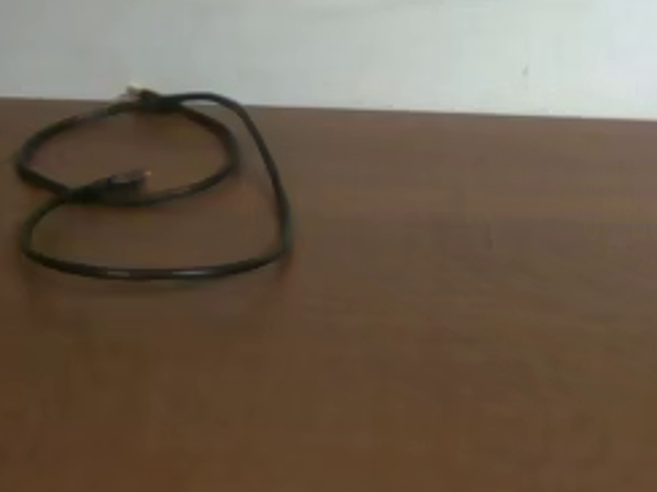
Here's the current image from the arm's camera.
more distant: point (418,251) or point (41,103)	Point (41,103).
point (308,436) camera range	0.36 metres.
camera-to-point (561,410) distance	0.37 metres.
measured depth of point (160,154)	0.56 metres.
